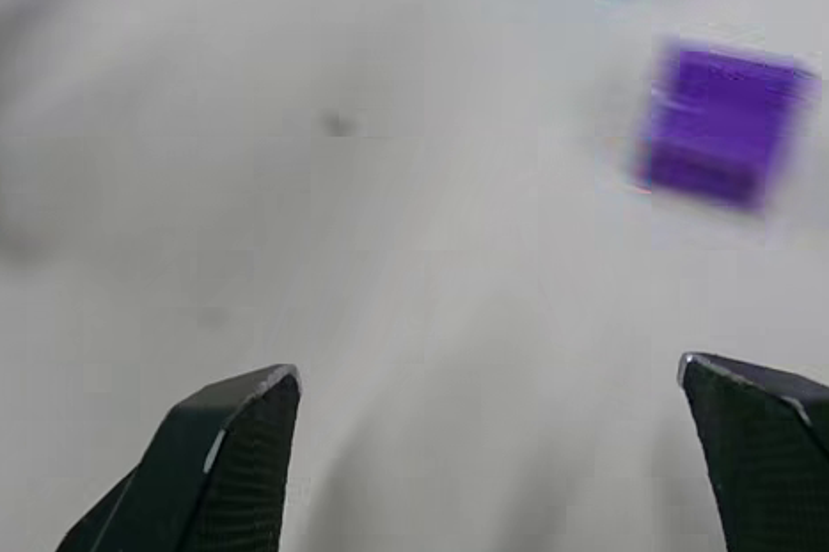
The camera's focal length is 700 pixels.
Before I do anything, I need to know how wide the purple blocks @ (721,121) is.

31 millimetres

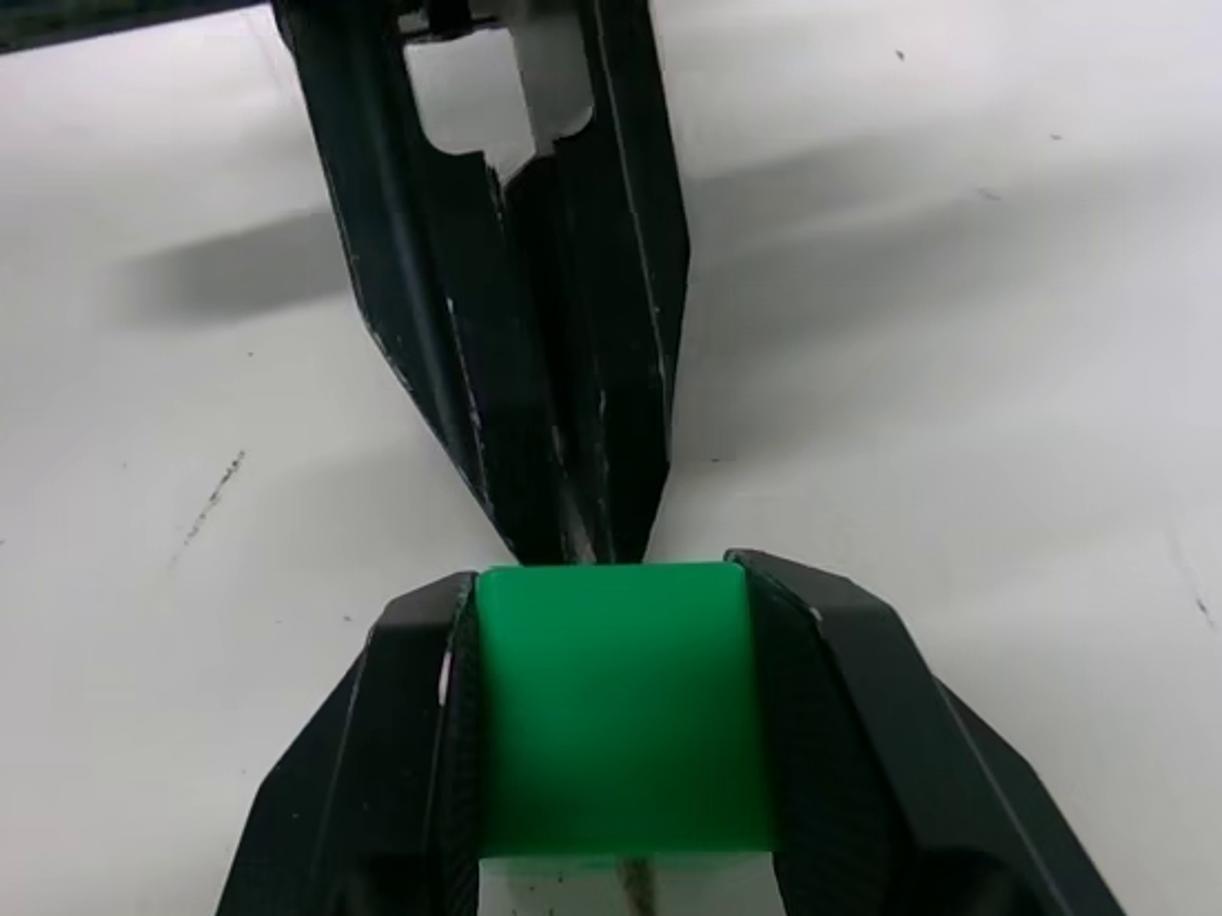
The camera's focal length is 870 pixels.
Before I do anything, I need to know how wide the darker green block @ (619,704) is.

26 millimetres

